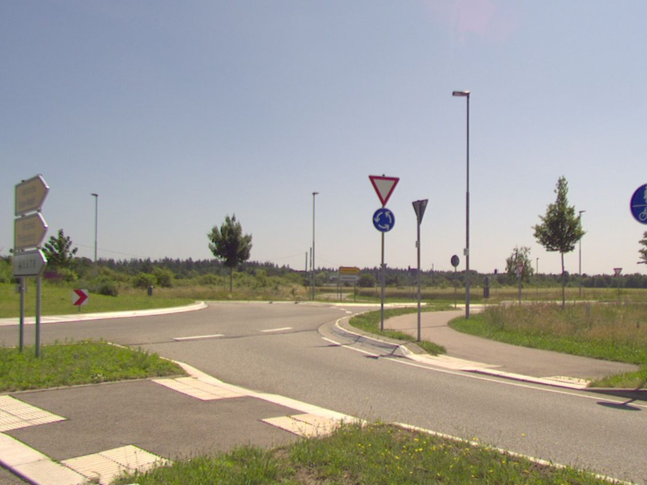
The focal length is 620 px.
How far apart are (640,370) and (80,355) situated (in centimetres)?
934

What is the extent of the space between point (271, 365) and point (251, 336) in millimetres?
5562

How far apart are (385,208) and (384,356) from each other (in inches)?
184

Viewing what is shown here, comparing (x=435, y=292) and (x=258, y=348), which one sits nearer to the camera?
(x=258, y=348)

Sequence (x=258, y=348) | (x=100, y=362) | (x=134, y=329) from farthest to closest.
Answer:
(x=134, y=329)
(x=258, y=348)
(x=100, y=362)

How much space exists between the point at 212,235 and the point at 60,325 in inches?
1345

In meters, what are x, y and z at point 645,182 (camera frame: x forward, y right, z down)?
(8.65, 4.67, -0.85)

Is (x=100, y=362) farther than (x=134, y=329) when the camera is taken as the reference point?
No

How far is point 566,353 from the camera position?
13.1 m

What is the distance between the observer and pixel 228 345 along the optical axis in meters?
13.9

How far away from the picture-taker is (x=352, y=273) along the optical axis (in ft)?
123

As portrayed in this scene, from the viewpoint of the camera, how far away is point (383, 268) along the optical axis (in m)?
46.9

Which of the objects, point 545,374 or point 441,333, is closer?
point 545,374

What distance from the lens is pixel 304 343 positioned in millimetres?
14381

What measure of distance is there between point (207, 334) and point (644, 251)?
936 inches

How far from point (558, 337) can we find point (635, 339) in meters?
2.04

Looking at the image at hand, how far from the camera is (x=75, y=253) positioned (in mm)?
54568

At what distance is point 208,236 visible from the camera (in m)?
53.7

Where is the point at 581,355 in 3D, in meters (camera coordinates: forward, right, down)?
(12.62, 5.47, 2.33)

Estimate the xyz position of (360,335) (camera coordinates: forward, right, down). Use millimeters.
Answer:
(14573, 883, 2154)

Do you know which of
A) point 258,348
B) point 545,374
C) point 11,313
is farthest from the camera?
point 11,313

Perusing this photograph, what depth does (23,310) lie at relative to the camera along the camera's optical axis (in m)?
21.0

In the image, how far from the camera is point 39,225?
946cm
